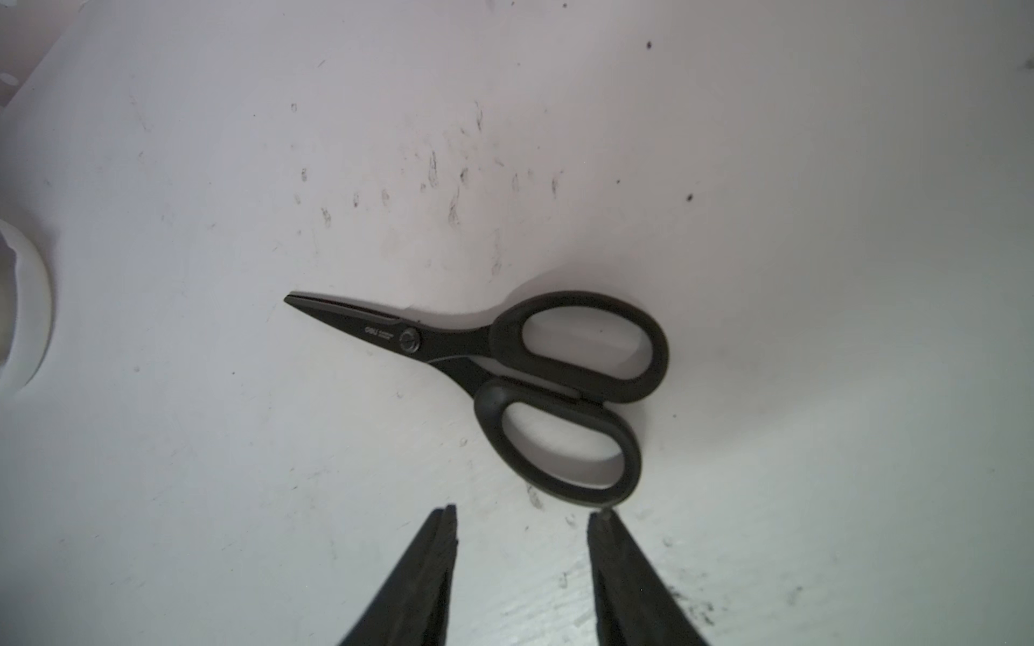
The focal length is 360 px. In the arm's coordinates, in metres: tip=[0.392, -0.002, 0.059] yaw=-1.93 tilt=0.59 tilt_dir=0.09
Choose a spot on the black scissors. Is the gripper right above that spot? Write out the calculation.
Black scissors: at (447, 348)
Going straight down, the gripper lands at: (549, 472)
Offset right in the picture: about -0.042 m
Offset up in the picture: about 0.043 m
Picture right, in the arm's axes = (cos(yaw), sin(yaw)) = (cos(-1.93), sin(-1.93)) = (-0.352, -0.936)
Picture up, in the arm's axes = (-sin(yaw), cos(yaw)) = (0.936, -0.352)
Move = offset right * picture right + offset up * picture up = -0.042 * (-0.352, -0.936) + 0.043 * (0.936, -0.352) = (0.055, 0.024) m
New position = tip + move = (0.392, -0.002) + (0.055, 0.024) = (0.447, 0.022) m
Length of the move = sqrt(0.055^2 + 0.024^2) = 0.060 m
Lined up (within 0.02 m)? 0.060 >= 0.02, so no
